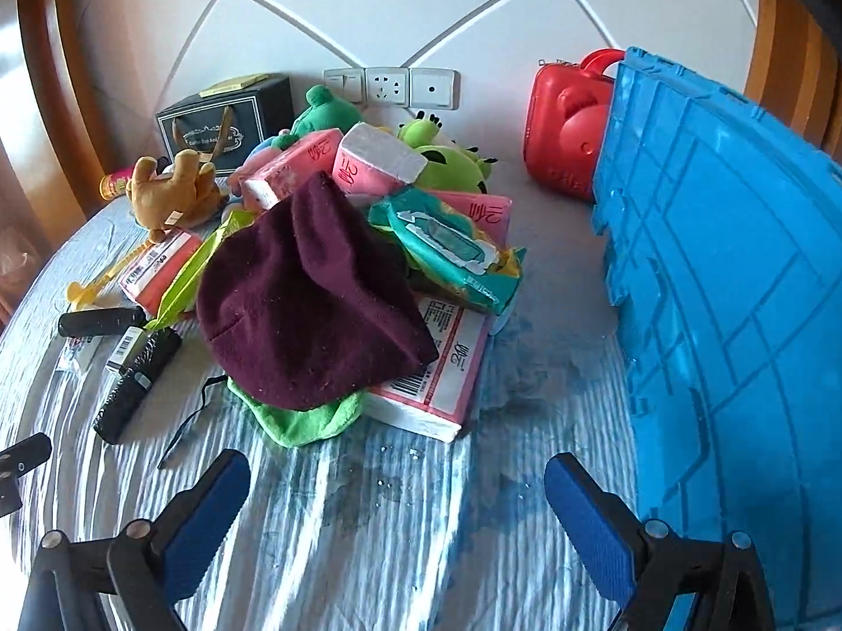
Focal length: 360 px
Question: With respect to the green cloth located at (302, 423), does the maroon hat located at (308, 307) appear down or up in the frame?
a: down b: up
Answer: b

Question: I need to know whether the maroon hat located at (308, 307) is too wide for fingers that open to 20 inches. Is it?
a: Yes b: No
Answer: b

